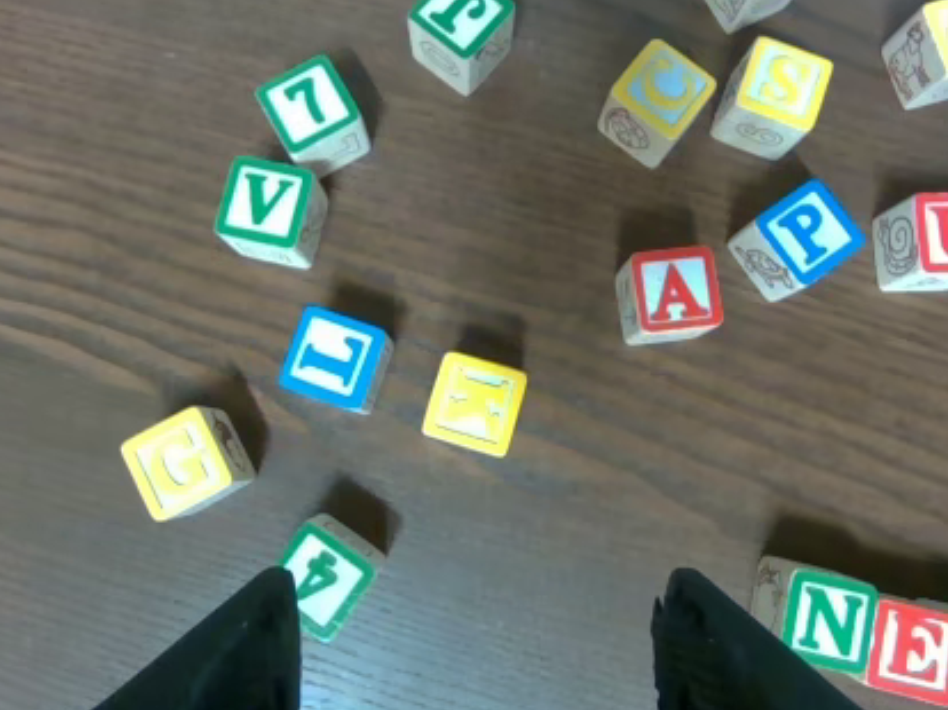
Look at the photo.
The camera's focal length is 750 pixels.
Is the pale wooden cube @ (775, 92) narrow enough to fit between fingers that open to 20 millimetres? No.
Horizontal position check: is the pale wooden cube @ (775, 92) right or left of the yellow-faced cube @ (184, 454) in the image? Right.
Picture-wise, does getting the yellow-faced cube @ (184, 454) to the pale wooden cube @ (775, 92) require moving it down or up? Up.
